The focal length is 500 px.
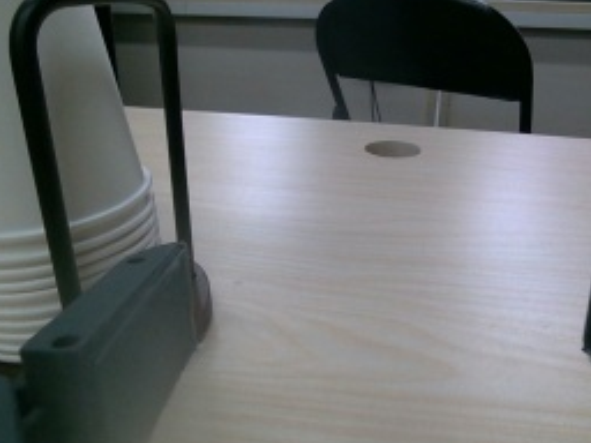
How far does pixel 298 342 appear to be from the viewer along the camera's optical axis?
0.20m

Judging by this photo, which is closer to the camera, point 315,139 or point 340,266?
point 340,266

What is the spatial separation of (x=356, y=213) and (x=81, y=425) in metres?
0.26

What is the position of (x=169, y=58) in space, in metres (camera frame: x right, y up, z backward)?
(-0.047, 0.061, -0.196)

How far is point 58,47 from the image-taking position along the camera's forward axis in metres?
0.15

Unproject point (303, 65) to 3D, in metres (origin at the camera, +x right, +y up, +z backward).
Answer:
(0.029, 0.468, -1.530)

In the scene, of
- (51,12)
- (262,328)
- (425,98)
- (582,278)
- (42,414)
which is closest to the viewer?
(42,414)

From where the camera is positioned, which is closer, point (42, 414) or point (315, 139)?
point (42, 414)

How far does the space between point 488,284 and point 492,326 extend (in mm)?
33

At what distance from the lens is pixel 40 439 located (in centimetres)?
6.8

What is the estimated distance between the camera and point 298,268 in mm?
259

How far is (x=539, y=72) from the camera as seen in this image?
133.2cm

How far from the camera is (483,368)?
0.609 ft

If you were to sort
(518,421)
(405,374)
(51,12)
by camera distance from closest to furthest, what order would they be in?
(51,12), (518,421), (405,374)

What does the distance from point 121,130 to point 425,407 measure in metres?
0.14

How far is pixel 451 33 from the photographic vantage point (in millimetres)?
818

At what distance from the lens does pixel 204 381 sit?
0.19m

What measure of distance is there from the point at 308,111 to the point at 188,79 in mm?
418

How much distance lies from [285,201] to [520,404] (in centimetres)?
20.6

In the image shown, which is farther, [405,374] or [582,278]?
[582,278]

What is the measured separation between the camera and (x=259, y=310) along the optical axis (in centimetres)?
22.7

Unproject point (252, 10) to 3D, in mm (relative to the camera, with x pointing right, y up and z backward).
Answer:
(-120, 619, -1509)

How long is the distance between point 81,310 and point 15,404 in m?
0.02
